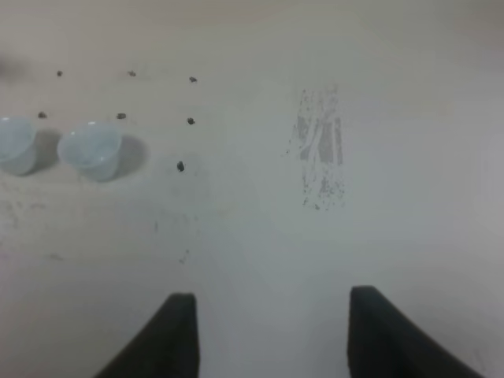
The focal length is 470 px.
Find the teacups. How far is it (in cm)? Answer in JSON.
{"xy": [90, 150], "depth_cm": 46.8}
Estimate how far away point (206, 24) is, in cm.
63.8
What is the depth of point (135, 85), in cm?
56.5
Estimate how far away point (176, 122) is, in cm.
52.2
